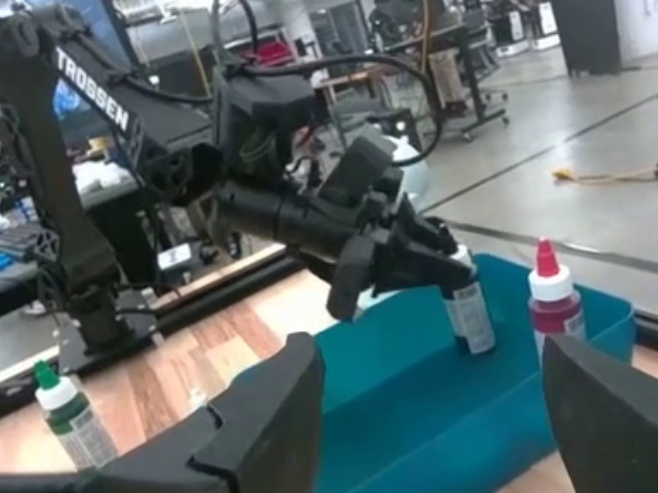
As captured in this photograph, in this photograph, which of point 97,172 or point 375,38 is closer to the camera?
point 97,172

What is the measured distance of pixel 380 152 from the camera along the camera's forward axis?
41.8cm

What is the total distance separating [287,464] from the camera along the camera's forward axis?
0.079 meters

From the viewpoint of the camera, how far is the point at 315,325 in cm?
64.8

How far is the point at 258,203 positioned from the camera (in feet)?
1.466

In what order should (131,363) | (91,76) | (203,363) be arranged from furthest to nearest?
1. (131,363)
2. (203,363)
3. (91,76)

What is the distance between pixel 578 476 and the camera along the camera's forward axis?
3.41 inches

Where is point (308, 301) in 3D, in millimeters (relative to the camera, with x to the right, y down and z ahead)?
(-25, 71, 720)

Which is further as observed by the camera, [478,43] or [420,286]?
[478,43]

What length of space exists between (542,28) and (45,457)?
210.23 inches

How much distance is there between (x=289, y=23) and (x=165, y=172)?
4.545 m

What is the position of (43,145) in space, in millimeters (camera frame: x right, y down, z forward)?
(-297, -106, 613)

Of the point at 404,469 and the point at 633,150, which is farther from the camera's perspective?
the point at 633,150

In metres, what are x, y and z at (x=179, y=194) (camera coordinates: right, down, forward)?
(-0.121, -0.042, 0.471)

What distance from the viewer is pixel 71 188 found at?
0.658m

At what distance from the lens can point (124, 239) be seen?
1.273m

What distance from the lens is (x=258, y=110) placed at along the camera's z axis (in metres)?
0.394

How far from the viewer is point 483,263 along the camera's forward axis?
0.503 m

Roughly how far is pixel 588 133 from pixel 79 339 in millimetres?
4198

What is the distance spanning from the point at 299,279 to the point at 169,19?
4.276 m

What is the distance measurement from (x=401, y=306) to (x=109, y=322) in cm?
42.5

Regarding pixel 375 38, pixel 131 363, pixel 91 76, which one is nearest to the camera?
pixel 91 76

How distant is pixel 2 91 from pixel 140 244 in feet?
2.469
